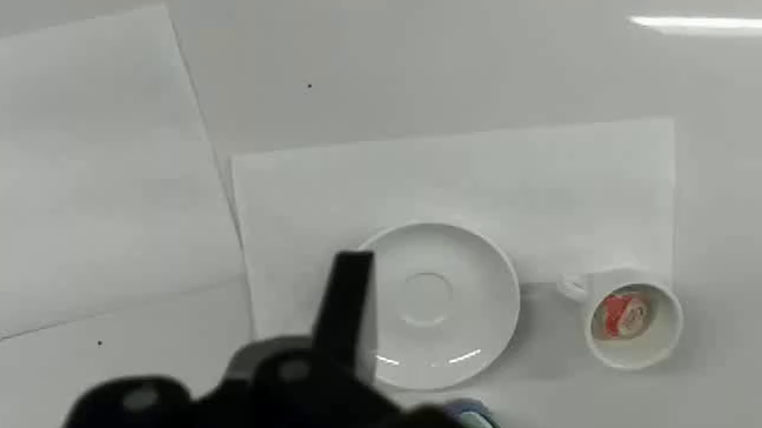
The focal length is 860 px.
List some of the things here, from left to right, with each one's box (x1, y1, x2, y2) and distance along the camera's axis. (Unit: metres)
- white paper sheet: [233, 119, 675, 336], 0.558 m
- white saucer: [361, 223, 521, 389], 0.569 m
- white cup: [559, 268, 684, 370], 0.560 m

